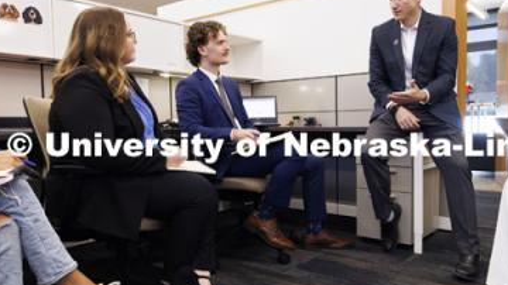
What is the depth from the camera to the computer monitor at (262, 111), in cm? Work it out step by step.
Opposite edges: (245, 109), (277, 109)
Physical size parallel to the image plane ≈ 26.4 cm
Size in the image = 277 − 245 = 32 px
Focal length ≈ 420 px
Distance = focal length × physical size ÷ size in the image = 420 × 26.4 ÷ 32 = 346.5 cm
